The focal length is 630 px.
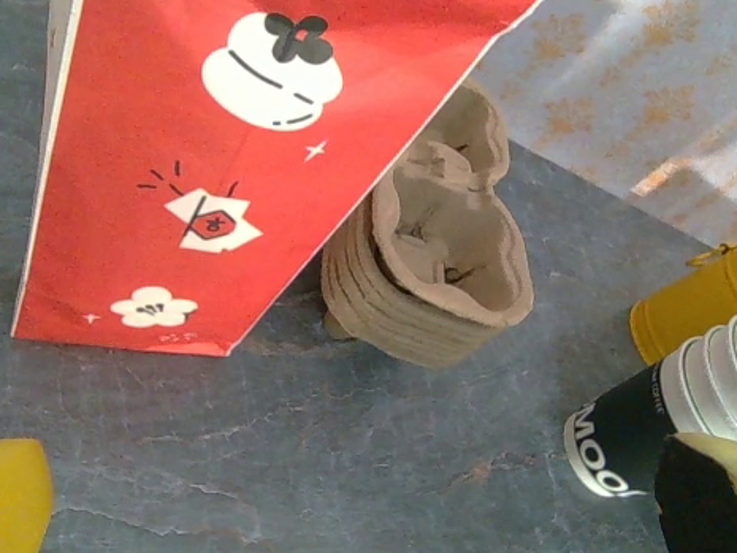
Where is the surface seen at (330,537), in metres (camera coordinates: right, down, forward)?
(-0.020, 0.136, 0.333)

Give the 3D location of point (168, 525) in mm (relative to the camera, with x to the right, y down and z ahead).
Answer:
(-94, 116, 294)

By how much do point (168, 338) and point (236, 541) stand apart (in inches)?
4.09

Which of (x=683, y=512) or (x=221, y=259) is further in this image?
(x=221, y=259)

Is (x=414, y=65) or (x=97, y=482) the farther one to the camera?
(x=97, y=482)

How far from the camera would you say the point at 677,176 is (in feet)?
2.283

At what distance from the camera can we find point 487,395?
1.444ft

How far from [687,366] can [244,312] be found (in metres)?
0.261

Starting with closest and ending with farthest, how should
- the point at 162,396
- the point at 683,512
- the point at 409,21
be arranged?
the point at 683,512 < the point at 409,21 < the point at 162,396

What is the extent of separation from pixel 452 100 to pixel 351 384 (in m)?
0.218

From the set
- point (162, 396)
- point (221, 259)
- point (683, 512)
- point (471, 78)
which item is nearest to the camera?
point (683, 512)

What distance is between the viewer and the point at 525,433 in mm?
442

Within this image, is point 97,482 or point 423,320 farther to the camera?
point 423,320

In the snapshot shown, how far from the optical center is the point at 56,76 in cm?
16.8

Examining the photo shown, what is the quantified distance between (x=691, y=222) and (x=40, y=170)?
0.739 metres

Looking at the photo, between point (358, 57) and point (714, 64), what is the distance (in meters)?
0.538

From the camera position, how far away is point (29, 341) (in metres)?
0.298

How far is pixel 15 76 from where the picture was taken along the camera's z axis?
1.187 feet

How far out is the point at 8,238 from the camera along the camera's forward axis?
1.035 feet

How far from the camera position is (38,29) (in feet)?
1.272

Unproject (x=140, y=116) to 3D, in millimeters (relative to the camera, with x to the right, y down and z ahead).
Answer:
(-68, -48, 180)

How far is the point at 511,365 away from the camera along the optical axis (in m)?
0.467

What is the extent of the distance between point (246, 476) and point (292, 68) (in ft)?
0.737
